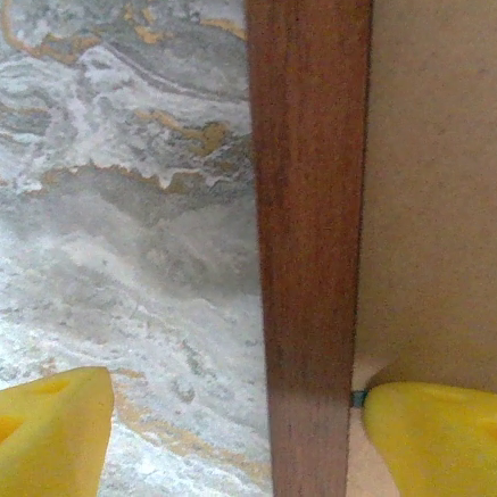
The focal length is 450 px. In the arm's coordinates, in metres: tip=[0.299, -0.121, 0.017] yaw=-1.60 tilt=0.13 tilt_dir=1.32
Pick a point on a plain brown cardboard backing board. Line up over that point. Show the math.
Plain brown cardboard backing board: pixel (482, 280)
Spot straight below the gripper: (257, 368)
Gap right in the image ≈ 0.041 m
Gap up in the image ≈ 0.027 m
Image right, in the arm's axes = (cos(yaw), sin(yaw)) = (cos(-1.60), sin(-1.60)) = (-0.029, -1.000)
Image up, in the arm's axes = (-sin(yaw), cos(yaw)) = (1.000, -0.029)
Move = gap right × image right + gap up × image up = 0.041 × (-0.029, -1.000) + 0.027 × (1.000, -0.029) = (0.026, -0.042) m
Goal = tip + move = (0.299, -0.121) + (0.026, -0.042) = (0.325, -0.163) m
Distance to move = √(0.026² + (-0.042)²) = 0.049 m
Lined up before the move (within 0.02 m)? 0.049 ≥ 0.02, so no
